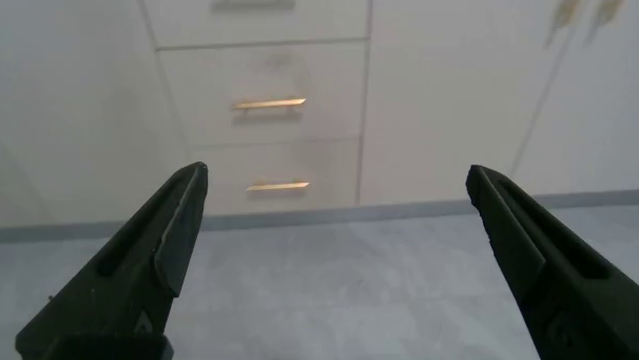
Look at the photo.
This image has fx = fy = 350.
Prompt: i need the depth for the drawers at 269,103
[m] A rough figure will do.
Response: 0.72

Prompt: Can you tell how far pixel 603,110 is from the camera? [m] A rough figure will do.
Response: 0.86

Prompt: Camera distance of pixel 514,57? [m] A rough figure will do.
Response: 0.73

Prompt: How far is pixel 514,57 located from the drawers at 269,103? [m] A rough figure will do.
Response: 0.53

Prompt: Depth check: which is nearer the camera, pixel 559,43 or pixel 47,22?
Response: pixel 47,22

